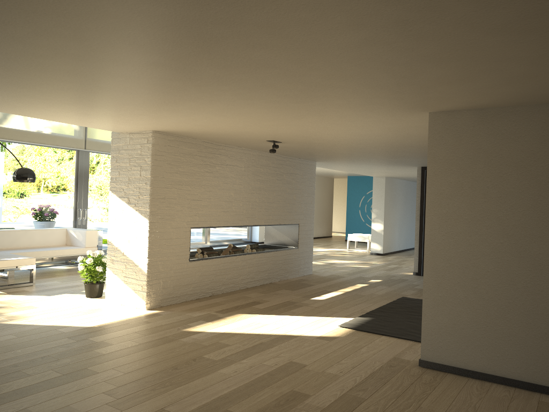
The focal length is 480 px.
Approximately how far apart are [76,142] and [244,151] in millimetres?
4033

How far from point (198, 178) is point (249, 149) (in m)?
1.10

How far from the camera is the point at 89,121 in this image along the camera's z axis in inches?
185

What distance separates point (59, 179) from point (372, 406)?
296 inches

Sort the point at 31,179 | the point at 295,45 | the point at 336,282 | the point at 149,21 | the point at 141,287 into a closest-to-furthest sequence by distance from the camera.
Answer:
the point at 149,21
the point at 295,45
the point at 141,287
the point at 31,179
the point at 336,282

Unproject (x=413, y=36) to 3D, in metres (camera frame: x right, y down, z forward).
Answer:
(0.60, -0.70, 2.05)

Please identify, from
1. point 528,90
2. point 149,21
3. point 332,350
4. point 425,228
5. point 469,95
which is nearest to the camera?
point 149,21

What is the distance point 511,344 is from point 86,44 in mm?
3261

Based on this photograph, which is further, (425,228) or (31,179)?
(31,179)

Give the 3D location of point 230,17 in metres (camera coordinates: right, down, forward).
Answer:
(-0.18, -0.73, 1.91)

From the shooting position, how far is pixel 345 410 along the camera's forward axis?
2817 millimetres

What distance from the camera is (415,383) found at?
330 centimetres

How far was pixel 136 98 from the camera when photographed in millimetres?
3550

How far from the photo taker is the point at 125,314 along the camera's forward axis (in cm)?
496

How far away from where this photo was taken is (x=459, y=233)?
351cm

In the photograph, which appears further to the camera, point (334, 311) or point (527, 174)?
point (334, 311)

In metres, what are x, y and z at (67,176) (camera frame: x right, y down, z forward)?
(-3.83, -0.44, 8.81)

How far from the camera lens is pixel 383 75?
2.69 meters

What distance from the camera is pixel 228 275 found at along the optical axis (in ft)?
20.8

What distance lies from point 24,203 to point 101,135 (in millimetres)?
1983

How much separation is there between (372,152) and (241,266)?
2.39 metres

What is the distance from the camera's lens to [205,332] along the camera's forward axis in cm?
438
